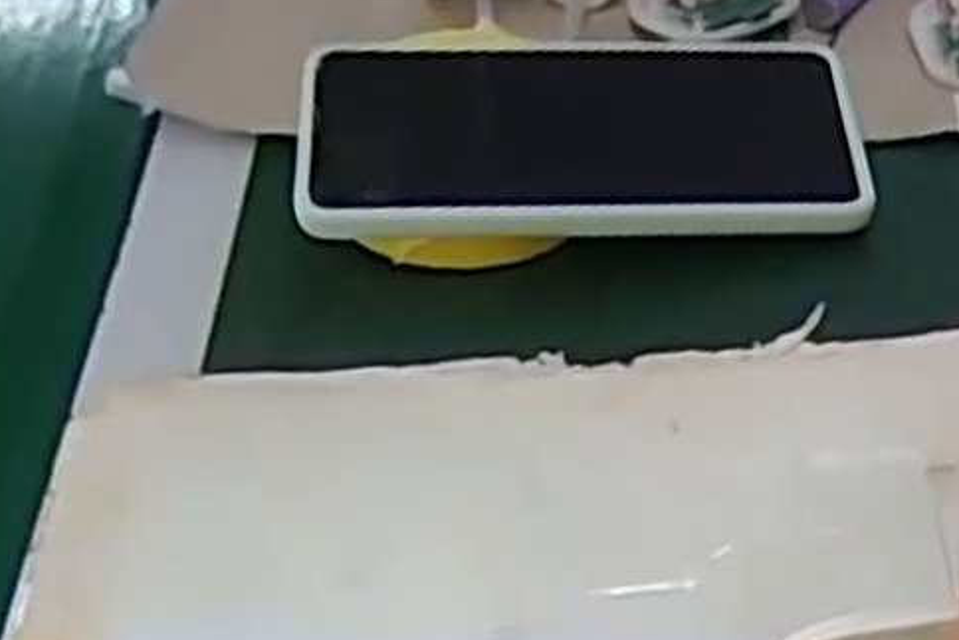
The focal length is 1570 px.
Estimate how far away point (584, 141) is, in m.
0.473
